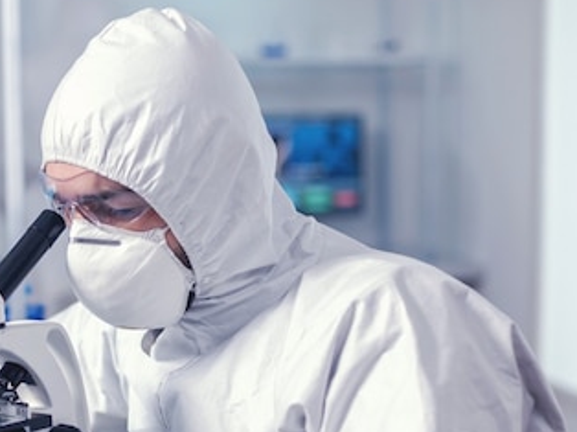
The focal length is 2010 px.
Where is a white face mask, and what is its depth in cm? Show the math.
Position in the image: (127, 274)
Edge pixels: (70, 241), (184, 309)
Span in pixels = √((184 − 70)² + (309 − 241)²) = 133 px
Real span ≈ 12.3 cm
Depth = focal length × real span ÷ span in pixels = 2010 × 12.3 ÷ 133 = 185.9 cm
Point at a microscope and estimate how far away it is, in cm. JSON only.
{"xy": [2, 401], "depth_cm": 182.9}
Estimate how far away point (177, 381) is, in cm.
192.1
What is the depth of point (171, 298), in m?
1.88
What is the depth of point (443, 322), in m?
1.73
